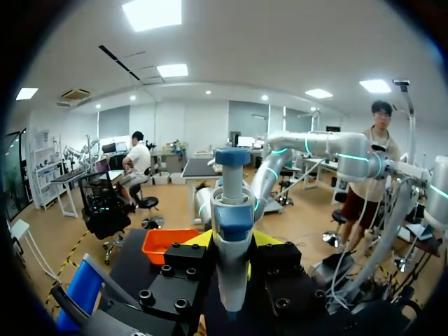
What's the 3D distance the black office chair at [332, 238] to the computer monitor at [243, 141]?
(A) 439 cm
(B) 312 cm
A
